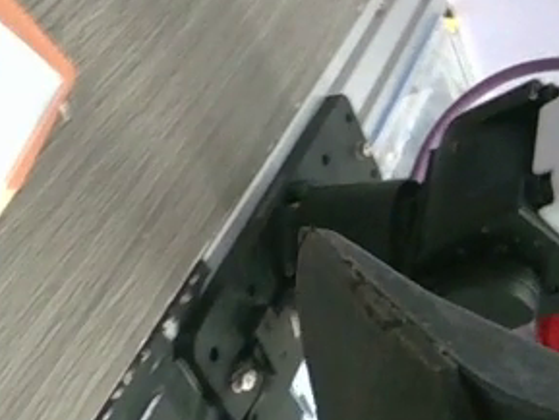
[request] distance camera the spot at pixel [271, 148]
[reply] 17.0 in
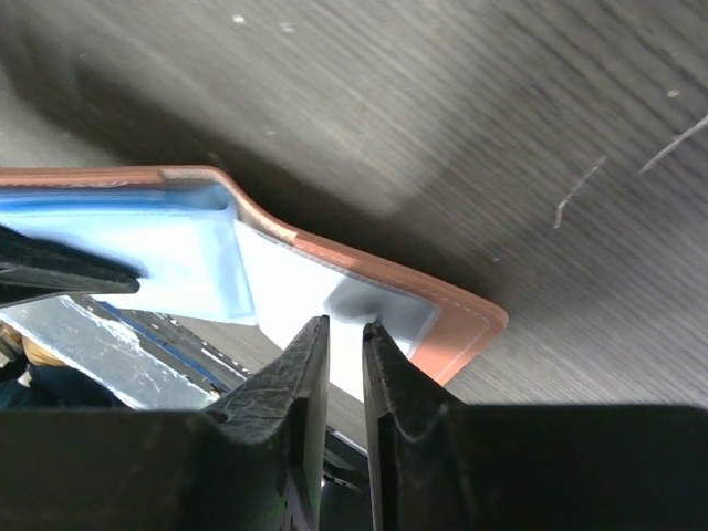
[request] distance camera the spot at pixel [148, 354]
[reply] 15.1 in
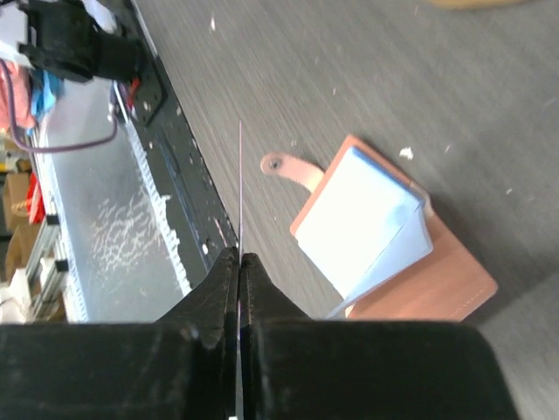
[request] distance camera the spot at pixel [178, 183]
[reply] 18.7 in
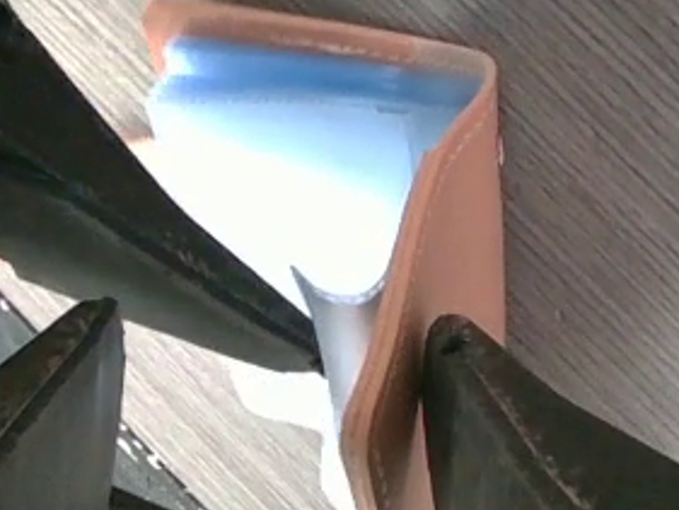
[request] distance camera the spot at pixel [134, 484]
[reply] 13.9 in
